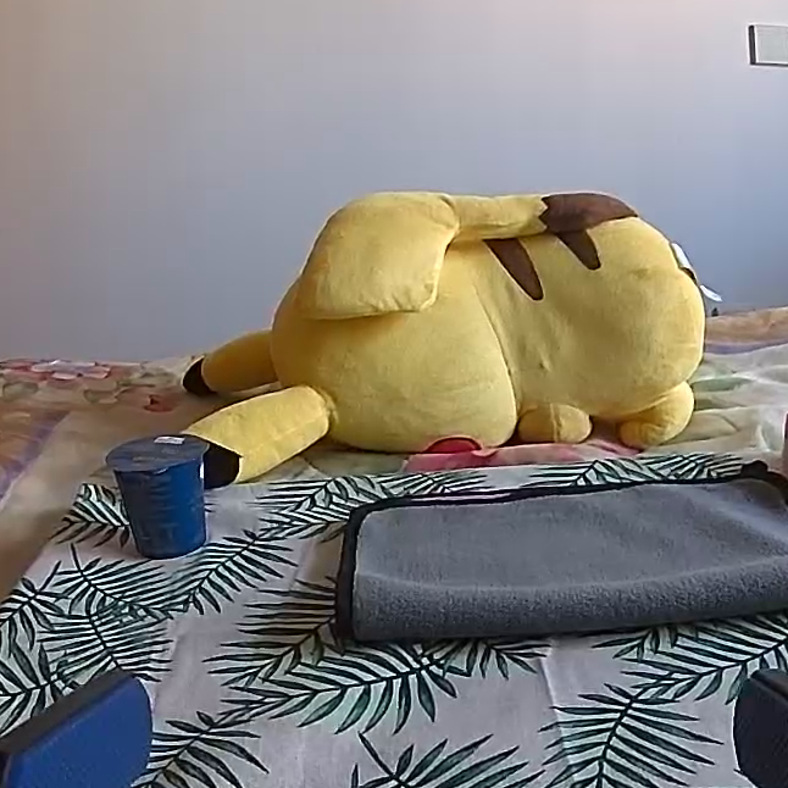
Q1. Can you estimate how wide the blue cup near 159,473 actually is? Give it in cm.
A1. about 5.2 cm

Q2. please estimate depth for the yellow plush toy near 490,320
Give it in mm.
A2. about 762 mm

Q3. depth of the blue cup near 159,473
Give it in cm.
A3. about 54.5 cm

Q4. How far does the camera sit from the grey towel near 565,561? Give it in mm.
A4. about 519 mm

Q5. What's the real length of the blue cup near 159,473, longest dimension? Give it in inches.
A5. about 3.0 in

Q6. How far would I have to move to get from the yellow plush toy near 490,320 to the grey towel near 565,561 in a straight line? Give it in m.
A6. about 0.304 m

